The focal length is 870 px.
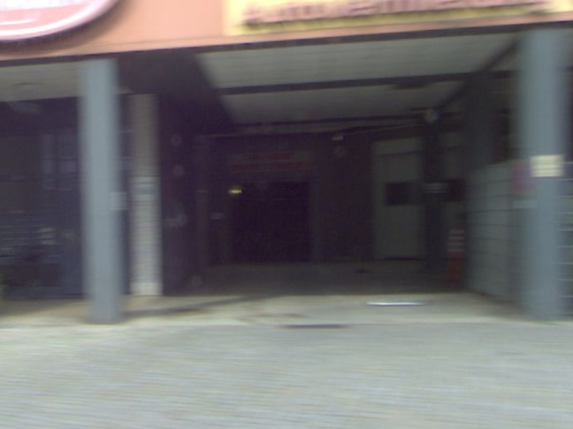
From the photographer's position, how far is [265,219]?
44166mm

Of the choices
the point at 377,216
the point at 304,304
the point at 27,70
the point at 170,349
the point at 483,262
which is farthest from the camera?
the point at 377,216

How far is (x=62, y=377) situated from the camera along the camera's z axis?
27.0 ft

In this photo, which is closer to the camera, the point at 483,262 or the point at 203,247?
the point at 483,262

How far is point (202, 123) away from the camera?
19671 mm

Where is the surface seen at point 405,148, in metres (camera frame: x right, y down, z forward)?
(3.07, -1.68, 24.60)

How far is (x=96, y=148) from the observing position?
1154 centimetres

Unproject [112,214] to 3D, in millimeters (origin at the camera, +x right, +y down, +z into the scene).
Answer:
(-2339, 2, 11567)

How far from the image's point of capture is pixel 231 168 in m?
26.2

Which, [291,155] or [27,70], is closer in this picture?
[27,70]

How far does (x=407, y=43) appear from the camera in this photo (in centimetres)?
1246

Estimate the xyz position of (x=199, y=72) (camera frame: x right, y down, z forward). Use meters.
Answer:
(-1.36, -2.11, 13.50)

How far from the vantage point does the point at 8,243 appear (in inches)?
606

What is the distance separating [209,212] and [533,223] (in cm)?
1413

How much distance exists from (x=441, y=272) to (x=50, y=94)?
969 cm

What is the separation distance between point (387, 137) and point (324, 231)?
10.6 ft

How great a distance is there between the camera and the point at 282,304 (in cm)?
1359

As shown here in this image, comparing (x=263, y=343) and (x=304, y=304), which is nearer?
(x=263, y=343)

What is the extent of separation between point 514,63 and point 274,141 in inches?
483

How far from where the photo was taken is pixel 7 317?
11954 mm

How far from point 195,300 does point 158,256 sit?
115cm

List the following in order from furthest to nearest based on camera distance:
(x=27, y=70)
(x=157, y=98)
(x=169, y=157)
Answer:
(x=169, y=157), (x=157, y=98), (x=27, y=70)

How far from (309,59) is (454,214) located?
11.5 m
